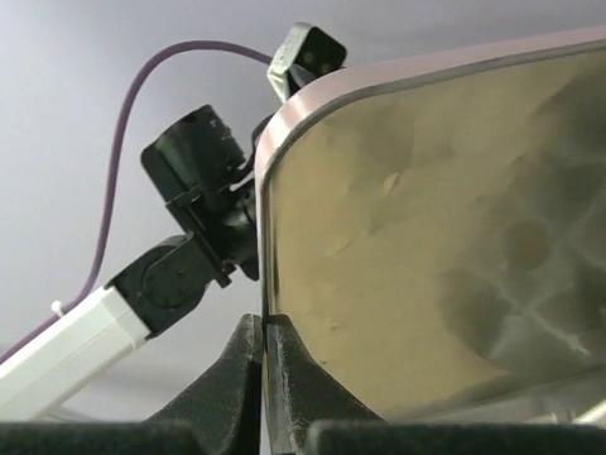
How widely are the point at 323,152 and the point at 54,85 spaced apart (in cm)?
51.0

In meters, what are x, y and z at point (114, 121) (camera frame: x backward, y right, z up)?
(-0.560, -0.194, 0.107)

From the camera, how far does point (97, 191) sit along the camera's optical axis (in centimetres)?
60.3

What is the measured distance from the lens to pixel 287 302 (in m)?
0.145

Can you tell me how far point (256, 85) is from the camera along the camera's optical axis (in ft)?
1.715

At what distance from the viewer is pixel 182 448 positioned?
0.032 m

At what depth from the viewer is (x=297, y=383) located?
9.2cm

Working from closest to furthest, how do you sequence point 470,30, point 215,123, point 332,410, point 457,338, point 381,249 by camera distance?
point 332,410, point 381,249, point 457,338, point 215,123, point 470,30

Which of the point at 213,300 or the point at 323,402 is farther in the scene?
the point at 213,300

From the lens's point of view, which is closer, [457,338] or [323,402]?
[323,402]

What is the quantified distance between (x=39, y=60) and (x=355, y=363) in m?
0.501

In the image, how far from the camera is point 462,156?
5.59 inches

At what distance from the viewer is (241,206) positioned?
0.407 metres

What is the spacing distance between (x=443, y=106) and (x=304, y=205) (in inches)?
1.54

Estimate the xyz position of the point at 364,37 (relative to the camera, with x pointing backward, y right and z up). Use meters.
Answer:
(-0.490, 0.052, 0.163)

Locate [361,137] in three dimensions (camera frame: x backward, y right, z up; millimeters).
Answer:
(-127, 13, 20)

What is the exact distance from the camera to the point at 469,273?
0.172m

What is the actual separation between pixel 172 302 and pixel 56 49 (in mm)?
296

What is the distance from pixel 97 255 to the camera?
0.634m

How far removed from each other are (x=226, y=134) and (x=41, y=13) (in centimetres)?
25.3

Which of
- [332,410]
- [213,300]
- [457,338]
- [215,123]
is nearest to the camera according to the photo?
[332,410]

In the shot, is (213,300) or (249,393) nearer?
(249,393)

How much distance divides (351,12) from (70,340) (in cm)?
35.4
